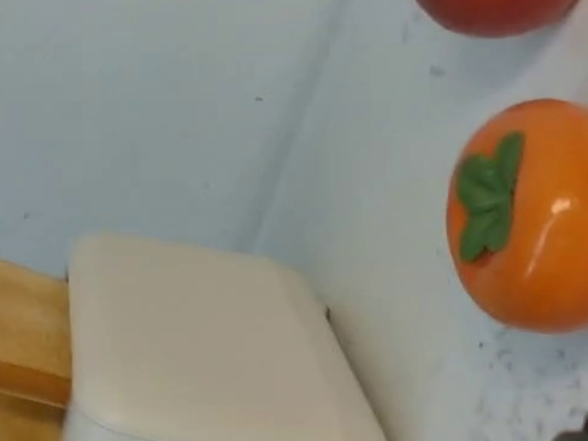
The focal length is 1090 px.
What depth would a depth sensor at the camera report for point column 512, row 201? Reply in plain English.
About 37.8 centimeters.

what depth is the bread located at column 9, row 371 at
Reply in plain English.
Roughly 51.6 centimeters from the viewpoint.

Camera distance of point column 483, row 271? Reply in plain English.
Roughly 39.1 centimeters.

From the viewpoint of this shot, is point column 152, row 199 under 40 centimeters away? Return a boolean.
False

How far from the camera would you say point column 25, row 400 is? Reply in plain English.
It's 54.2 centimeters away.

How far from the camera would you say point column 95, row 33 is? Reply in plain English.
Its depth is about 77.1 centimeters.

